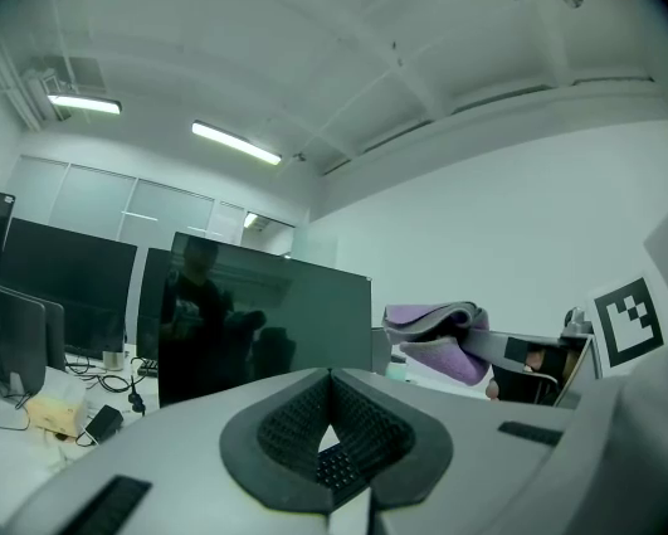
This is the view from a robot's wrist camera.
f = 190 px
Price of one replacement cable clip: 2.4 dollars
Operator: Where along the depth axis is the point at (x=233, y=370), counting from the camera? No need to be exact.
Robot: 0.3 m
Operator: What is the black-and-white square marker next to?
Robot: It is next to the folded purple and grey cloth, over on the right side.
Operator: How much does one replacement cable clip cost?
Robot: One replacement cable clip costs 2.4 dollars.
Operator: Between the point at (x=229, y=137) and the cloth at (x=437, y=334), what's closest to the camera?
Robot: the cloth at (x=437, y=334)
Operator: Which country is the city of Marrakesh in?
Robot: Marrakesh is in Morocco.
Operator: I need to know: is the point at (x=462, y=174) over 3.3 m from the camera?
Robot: no
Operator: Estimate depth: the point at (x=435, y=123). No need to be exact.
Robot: 2.0 m
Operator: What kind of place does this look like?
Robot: An office or lab with computer monitors
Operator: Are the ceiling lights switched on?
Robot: Yes, the ceiling lights are glowing.
